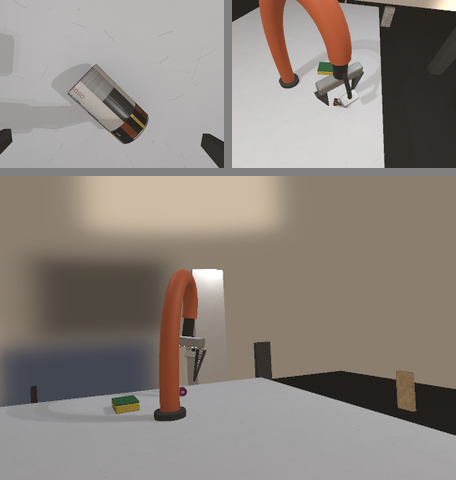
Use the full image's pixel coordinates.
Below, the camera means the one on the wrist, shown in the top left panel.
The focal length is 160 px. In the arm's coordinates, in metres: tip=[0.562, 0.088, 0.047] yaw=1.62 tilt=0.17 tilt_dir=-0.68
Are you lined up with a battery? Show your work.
Battery: pixel (109, 105)
Going straight down, the gripper lands at: (113, 112)
Offset right in the image ≈ -0.003 m
Offset up in the image ≈ 0.004 m
Image right, in the arm's axes = (cos(yaw), sin(yaw)) = (cos(1.62), sin(1.62)) = (-0.049, 0.999)
Image up, in the arm's axes = (-sin(yaw), cos(yaw)) = (-0.999, -0.049)
Move = offset right × image right + offset up × image up = -0.003 × (-0.049, 0.999) + 0.004 × (-0.999, -0.049) = (-0.004, -0.003) m
Target = tip + move = (0.562, 0.088) + (-0.004, -0.003) = (0.558, 0.085) m
Distance to move = √((-0.004)² + (-0.003)²) = 0.005 m
Lined up (within 0.02 m)? 0.005 < 0.02, so yes
